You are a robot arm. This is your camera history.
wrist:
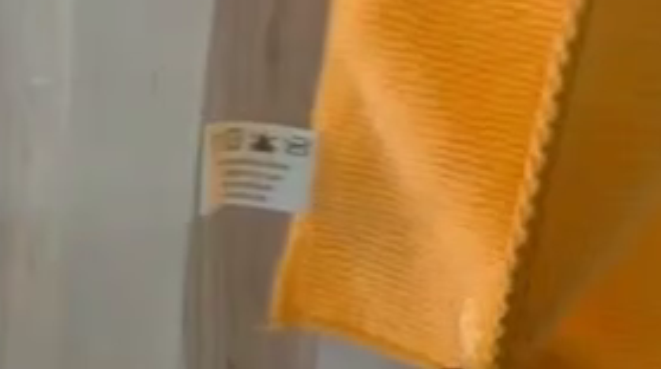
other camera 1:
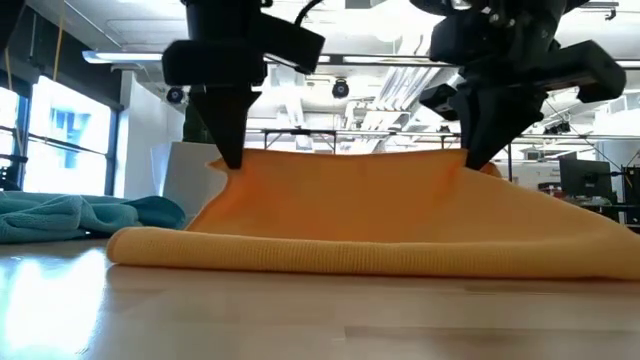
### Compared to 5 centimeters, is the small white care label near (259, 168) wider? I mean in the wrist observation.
No

